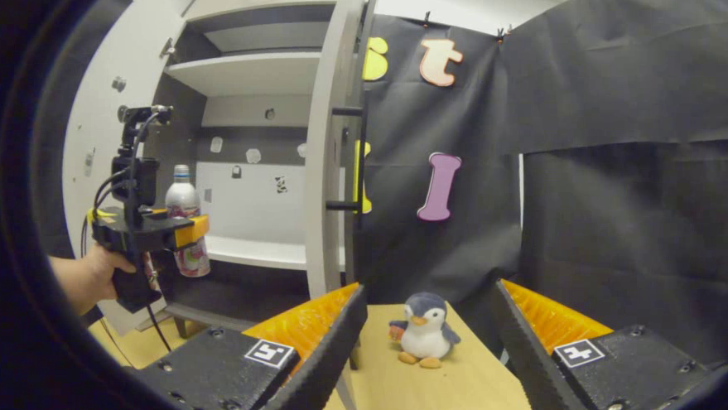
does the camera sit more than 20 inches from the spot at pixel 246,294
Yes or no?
yes
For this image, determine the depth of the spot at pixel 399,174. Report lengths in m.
Somewhere near 1.021 meters.
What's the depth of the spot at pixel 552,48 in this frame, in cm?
About 63.2 centimeters from the camera.
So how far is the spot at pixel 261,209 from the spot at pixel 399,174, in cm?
That's roughly 55.2 centimeters.
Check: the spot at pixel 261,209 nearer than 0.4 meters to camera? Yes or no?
no
